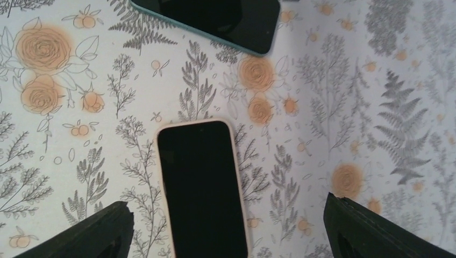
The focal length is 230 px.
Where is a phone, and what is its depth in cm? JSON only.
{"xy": [200, 182], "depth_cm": 21.9}
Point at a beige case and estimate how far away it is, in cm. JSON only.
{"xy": [170, 126], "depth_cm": 21.4}
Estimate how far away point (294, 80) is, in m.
0.265
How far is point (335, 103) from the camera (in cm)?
28.0
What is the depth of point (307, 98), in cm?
26.9
